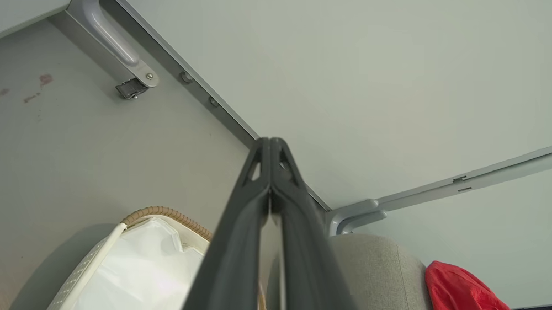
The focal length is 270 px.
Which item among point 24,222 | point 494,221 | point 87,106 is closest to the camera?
point 24,222

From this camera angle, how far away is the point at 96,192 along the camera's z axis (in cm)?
46.1

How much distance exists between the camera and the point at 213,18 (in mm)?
549

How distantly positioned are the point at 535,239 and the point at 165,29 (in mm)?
1329

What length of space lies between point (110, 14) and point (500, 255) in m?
1.49

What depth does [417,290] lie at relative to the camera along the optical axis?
1.818ft

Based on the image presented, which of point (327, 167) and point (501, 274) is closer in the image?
point (327, 167)

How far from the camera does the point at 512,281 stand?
45.71 inches

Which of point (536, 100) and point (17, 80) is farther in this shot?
point (536, 100)

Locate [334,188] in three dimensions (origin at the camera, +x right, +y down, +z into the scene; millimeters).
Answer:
(192, 106, 897)

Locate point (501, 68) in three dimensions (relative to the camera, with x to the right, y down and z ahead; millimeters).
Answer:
(462, -177, 538)

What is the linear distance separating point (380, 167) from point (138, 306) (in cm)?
67.4

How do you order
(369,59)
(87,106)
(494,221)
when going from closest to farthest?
1. (87,106)
2. (369,59)
3. (494,221)

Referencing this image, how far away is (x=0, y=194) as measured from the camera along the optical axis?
1.164 feet

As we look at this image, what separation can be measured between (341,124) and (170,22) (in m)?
0.48

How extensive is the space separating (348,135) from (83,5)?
653 mm

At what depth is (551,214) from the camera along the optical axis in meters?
0.83

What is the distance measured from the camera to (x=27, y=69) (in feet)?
1.39

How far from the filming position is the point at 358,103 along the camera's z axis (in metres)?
0.65

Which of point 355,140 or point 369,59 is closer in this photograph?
point 369,59

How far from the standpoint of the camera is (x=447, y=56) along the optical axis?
541 millimetres

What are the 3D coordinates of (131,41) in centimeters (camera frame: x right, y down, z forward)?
(-35.8, -28.1, 62.2)

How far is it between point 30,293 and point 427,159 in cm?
87.4
